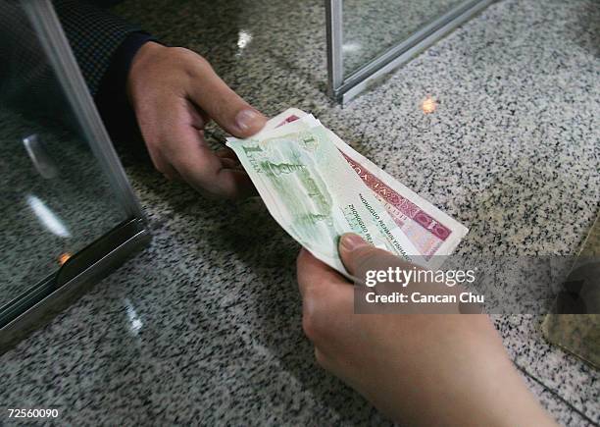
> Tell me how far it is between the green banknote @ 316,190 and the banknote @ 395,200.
Approximately 5.4 centimeters.
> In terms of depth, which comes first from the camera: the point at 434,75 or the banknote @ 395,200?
The banknote @ 395,200.
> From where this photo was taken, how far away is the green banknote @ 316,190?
The depth is 39.6 centimeters.
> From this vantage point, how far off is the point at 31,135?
I'd estimate 38.5 centimeters.
